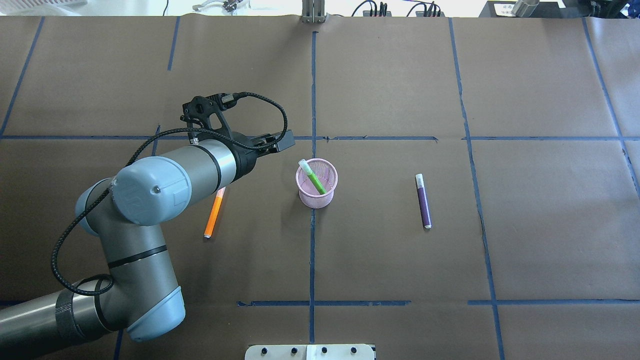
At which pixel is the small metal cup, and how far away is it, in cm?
(524, 8), 107.4 cm
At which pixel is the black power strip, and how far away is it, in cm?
(373, 11), 113.5 cm
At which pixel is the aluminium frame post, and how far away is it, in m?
(313, 11), 0.992 m
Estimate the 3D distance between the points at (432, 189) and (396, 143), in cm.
14.7
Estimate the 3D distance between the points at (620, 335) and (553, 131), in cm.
48.5
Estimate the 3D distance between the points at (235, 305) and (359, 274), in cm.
27.8
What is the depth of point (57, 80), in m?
0.950
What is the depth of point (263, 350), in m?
0.710
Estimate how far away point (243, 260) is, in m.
0.789
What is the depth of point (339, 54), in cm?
98.9
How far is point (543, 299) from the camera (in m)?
0.765
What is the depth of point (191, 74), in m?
0.965
